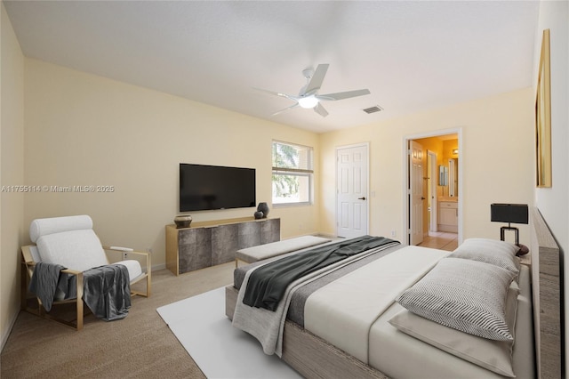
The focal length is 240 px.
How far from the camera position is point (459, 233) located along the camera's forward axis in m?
4.16

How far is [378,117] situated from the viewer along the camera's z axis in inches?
193

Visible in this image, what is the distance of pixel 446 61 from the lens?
9.10 ft

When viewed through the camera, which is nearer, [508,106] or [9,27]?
[9,27]

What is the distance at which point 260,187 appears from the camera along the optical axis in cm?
497

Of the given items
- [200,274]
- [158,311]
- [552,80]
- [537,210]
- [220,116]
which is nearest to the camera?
[552,80]

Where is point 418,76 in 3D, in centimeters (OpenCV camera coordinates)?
(171, -145, 312)

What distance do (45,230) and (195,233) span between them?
5.15 ft

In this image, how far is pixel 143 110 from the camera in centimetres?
352

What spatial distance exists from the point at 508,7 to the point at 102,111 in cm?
438

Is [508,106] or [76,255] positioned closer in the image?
[76,255]

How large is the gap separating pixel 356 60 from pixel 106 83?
318cm

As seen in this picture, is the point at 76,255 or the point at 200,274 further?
the point at 200,274

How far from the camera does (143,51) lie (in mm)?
2598

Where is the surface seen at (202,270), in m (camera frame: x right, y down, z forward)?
(-1.21, 1.18, 3.60)

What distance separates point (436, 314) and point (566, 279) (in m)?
0.48

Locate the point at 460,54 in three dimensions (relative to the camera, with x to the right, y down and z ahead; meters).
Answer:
(1.90, -1.45, 2.63)

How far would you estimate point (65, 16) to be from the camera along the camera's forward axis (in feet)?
6.88

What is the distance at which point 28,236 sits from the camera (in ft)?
8.85

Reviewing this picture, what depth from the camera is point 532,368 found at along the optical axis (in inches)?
39.2

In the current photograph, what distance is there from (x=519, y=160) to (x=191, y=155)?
4972 mm

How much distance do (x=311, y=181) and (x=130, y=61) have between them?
436 cm

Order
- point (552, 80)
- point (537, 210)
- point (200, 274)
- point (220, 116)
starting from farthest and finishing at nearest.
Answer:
point (220, 116) → point (200, 274) → point (537, 210) → point (552, 80)
